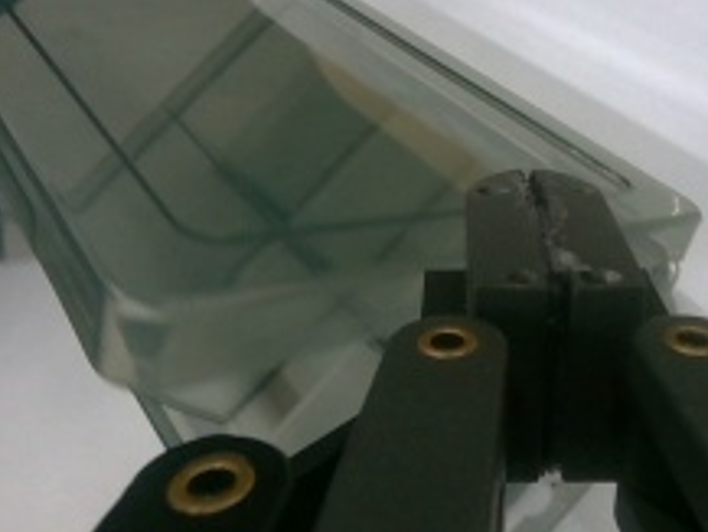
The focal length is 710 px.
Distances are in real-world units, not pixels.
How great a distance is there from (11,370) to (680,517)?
1.027 feet

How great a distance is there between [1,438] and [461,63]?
23.7cm

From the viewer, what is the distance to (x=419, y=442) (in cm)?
6.2

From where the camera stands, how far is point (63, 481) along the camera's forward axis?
28.3 centimetres

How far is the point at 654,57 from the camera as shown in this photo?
9.21 inches

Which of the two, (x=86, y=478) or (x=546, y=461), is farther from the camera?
(x=86, y=478)

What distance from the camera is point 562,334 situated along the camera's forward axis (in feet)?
0.271

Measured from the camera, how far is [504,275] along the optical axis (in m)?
0.087

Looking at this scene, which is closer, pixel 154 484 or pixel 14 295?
pixel 154 484

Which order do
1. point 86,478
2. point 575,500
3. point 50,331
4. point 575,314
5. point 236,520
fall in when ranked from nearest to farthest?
point 236,520
point 575,314
point 575,500
point 86,478
point 50,331

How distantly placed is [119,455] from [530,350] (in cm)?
22.6

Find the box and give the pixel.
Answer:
(190, 164)

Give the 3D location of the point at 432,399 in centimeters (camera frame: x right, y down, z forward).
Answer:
(0.8, 1.3, 6.7)

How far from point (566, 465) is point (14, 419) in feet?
0.917

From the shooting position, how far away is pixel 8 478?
0.980ft

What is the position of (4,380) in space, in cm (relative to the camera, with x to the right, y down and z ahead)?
(-14.3, 4.7, 32.6)

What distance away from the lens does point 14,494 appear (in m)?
0.293

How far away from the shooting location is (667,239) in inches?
7.70
